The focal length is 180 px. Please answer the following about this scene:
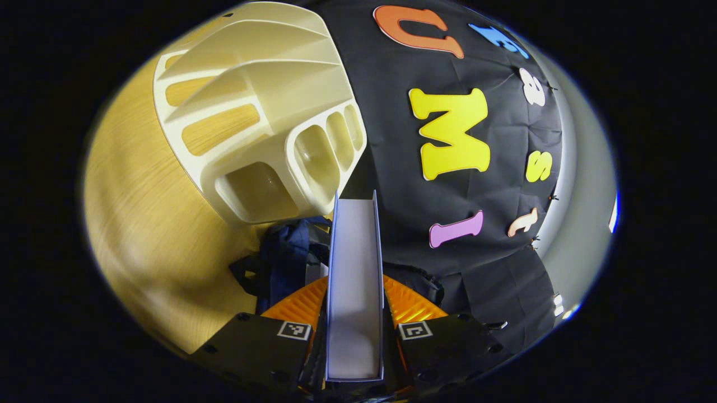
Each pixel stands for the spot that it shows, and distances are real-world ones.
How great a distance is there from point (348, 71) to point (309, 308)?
53.7 centimetres

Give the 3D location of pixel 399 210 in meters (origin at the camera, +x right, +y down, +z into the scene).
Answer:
(0.160, 0.027, 0.655)

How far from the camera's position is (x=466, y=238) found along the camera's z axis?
27.48 inches

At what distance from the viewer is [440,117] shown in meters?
0.450

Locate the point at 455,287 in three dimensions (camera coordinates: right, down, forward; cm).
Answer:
(54.2, 52.7, 76.2)

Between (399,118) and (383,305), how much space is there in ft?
1.714

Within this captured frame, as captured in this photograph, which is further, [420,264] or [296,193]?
[420,264]

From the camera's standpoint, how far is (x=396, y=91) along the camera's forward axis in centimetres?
40.2

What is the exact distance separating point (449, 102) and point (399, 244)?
2.126 ft

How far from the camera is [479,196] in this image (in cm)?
62.6

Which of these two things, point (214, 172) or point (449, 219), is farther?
point (449, 219)

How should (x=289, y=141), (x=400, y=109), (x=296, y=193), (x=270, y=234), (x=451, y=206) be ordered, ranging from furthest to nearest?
(x=451, y=206) → (x=400, y=109) → (x=270, y=234) → (x=296, y=193) → (x=289, y=141)

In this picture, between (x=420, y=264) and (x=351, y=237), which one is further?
(x=420, y=264)

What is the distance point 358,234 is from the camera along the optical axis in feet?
0.425

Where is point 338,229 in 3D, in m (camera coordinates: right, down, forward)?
(-0.014, 0.023, 0.133)

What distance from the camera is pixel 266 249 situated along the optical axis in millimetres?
226

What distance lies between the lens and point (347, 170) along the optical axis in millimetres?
231

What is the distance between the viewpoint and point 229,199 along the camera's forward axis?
0.163 metres

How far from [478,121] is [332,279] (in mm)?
665

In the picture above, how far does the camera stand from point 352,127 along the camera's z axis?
0.273 metres

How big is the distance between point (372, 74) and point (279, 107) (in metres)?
0.295

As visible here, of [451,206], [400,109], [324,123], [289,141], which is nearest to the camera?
[289,141]

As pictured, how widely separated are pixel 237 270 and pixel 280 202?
0.125 metres
